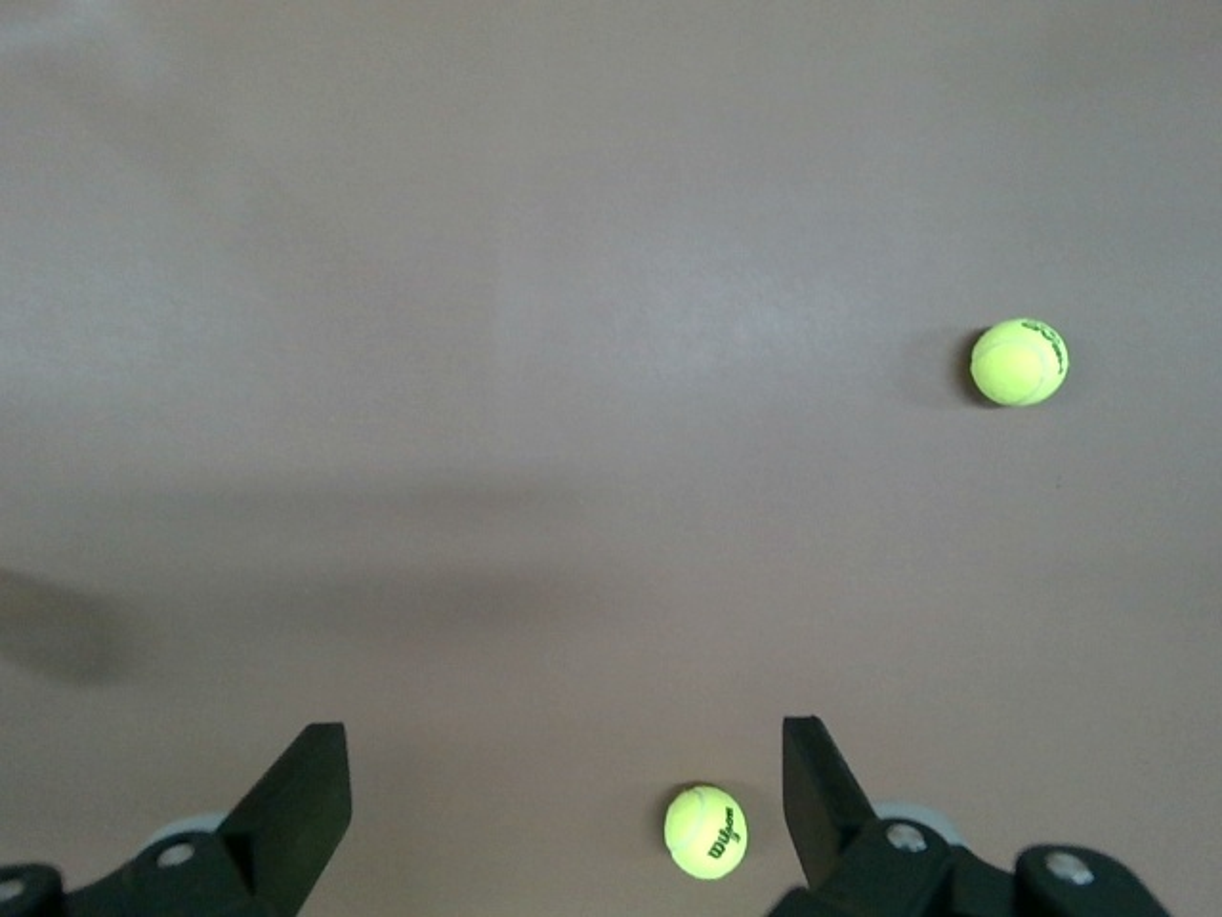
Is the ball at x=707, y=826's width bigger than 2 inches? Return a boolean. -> True
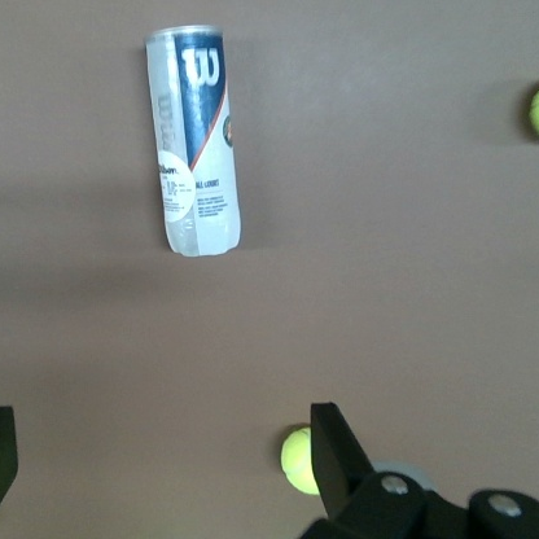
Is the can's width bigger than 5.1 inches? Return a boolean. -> False
